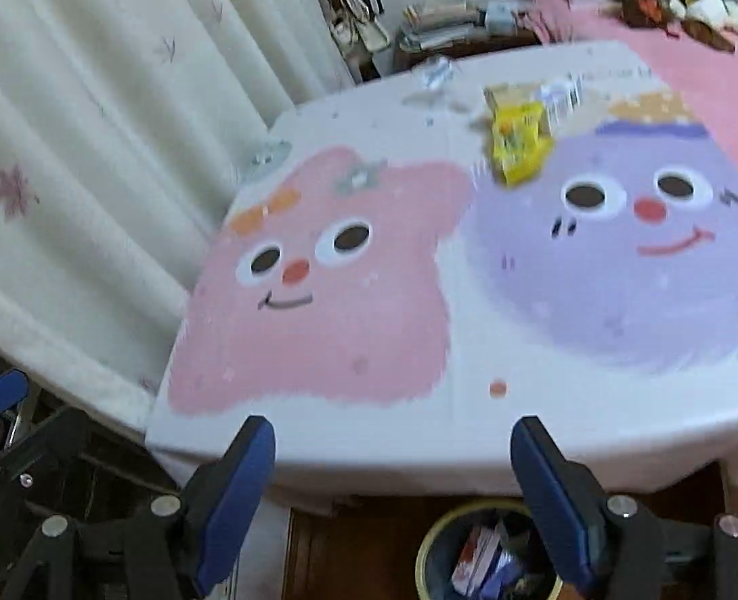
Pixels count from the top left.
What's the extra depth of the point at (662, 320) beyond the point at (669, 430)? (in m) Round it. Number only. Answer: 0.04
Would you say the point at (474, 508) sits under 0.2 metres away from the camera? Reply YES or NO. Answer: NO
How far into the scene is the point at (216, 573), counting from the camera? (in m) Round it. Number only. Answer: 0.07
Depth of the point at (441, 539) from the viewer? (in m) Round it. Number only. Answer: 0.63
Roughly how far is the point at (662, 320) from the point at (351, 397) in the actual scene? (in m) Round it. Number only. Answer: 0.25
